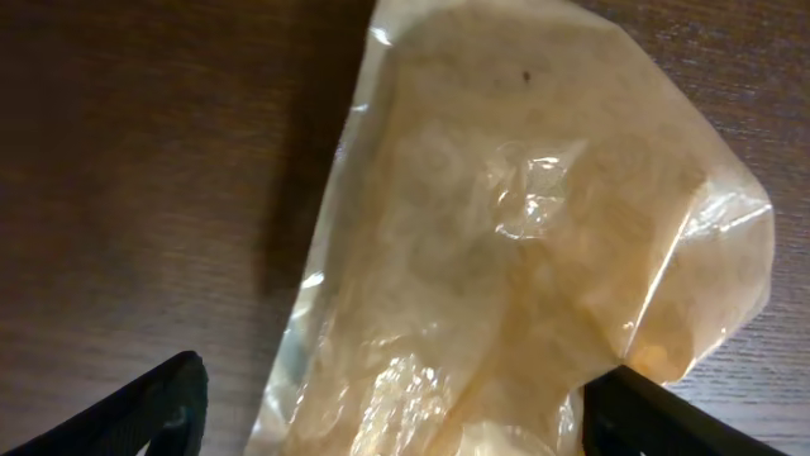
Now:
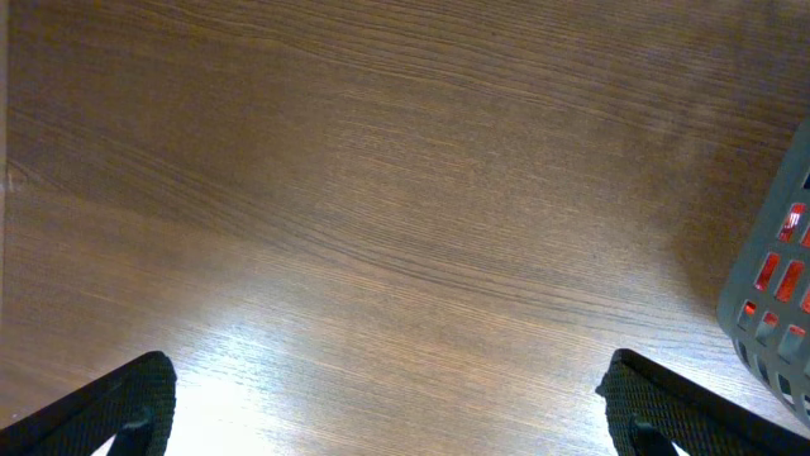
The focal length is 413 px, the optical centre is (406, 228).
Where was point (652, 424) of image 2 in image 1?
on the gripper
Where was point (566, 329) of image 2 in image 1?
out of view
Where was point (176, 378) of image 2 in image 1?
on the gripper
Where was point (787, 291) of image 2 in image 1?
out of view
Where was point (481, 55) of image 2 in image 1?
out of view
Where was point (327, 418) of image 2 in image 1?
out of view
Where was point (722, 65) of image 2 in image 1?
out of view
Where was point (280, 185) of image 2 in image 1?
[222, 291]
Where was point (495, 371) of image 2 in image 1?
out of view
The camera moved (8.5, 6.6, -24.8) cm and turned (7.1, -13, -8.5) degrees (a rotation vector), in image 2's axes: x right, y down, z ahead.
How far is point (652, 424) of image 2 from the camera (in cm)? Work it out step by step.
In image 1: it moves with the camera, so can't triangulate
Depth by eye ≈ 6.7 cm
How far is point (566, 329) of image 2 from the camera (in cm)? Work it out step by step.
In image 1: out of view, so can't triangulate
Depth by eye ≈ 35.3 cm
